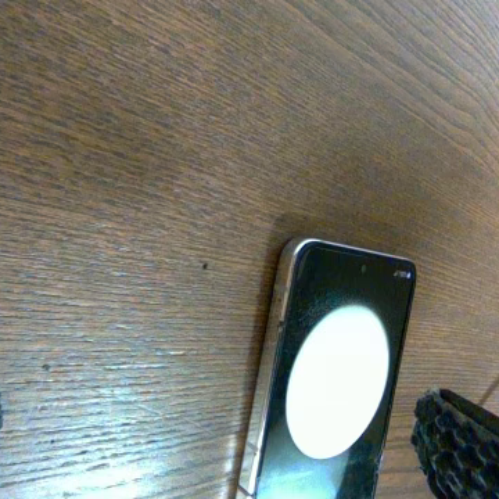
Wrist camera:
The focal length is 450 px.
Looking at the image, how far left or right of the fingertips is the phone?
A) 4 centimetres left
B) 4 centimetres right
B) 4 centimetres right
Is the phone beyond where the jaws end up after a 12 centimetres advance along their pointing direction?
A) Yes
B) No
B) No
